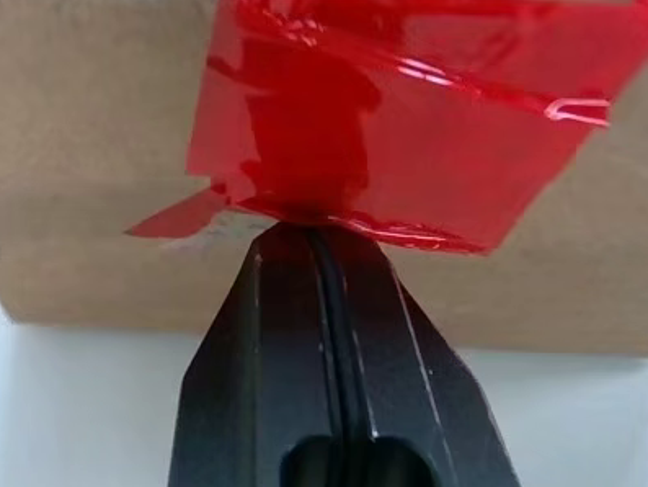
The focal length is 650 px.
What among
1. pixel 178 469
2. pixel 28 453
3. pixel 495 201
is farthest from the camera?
pixel 28 453

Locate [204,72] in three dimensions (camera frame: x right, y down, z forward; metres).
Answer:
(-0.013, -0.018, 0.066)

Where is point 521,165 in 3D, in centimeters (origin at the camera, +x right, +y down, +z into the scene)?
(2.3, -0.9, 7.7)

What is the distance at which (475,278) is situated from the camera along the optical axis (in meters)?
0.103

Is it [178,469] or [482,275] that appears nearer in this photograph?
[178,469]

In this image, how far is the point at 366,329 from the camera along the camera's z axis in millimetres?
67

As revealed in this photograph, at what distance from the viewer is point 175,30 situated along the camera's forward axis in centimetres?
6.2

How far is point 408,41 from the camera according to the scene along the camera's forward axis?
0.062 metres

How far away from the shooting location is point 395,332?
6.9 cm

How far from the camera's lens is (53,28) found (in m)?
0.063

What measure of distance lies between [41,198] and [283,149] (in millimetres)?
38

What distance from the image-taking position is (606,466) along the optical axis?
5.27 inches

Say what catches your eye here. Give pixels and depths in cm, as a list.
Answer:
- red tape (392, 123): 6.9 cm

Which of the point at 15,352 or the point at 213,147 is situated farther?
the point at 15,352

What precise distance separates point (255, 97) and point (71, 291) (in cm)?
6.6

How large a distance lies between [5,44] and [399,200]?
5.0cm

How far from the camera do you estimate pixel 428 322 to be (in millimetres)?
72

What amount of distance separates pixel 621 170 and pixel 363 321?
3.8 cm
